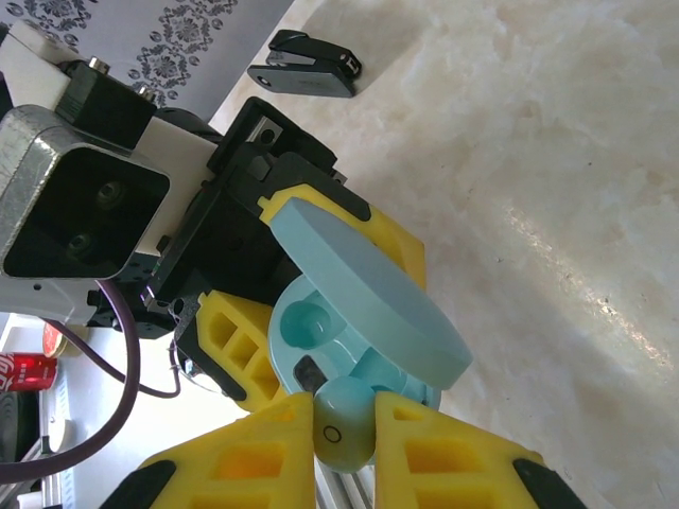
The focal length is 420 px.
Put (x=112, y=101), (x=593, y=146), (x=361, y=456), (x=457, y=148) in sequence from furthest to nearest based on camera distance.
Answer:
(x=457, y=148)
(x=593, y=146)
(x=112, y=101)
(x=361, y=456)

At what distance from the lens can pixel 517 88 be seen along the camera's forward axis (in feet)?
1.018

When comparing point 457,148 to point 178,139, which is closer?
point 178,139

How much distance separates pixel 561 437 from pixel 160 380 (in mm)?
470

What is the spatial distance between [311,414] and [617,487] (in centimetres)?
23.2

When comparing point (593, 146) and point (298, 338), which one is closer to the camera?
point (298, 338)

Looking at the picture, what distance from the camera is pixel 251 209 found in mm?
148

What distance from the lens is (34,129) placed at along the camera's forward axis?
0.342 feet

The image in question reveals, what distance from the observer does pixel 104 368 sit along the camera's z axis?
37.0 cm

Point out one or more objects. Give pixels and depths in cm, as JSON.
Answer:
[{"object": "earbud", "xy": [345, 424], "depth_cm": 8.4}, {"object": "case", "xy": [371, 286], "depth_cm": 9.4}]

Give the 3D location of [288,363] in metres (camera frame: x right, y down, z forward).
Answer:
(-0.015, 0.031, 0.124)

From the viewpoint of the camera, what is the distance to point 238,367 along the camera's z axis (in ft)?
0.465

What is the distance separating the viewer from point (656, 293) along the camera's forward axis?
23.1 centimetres

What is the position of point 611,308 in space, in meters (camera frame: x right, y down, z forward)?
(0.160, 0.029, 0.243)

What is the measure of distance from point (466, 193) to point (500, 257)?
0.058 m

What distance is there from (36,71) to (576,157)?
11.38 inches

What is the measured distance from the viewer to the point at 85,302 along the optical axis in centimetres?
34.2

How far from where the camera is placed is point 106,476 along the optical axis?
57.3 cm
